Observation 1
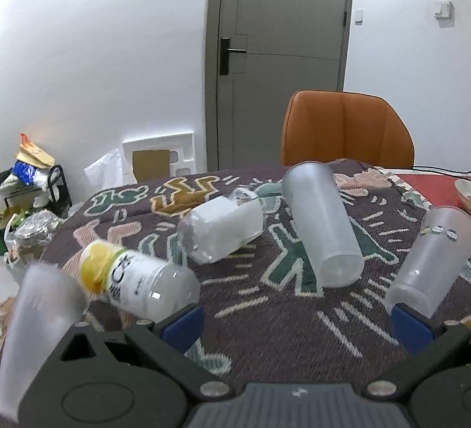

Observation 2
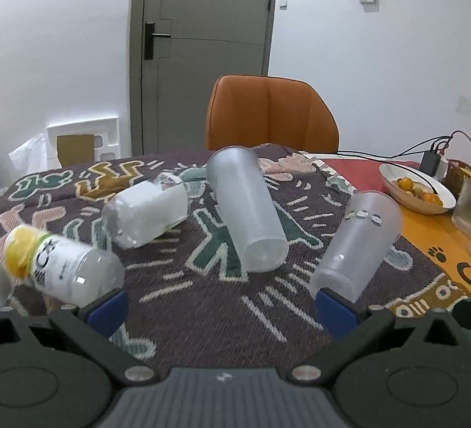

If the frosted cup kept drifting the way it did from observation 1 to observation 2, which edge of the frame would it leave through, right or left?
Left.
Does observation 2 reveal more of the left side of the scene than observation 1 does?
No.
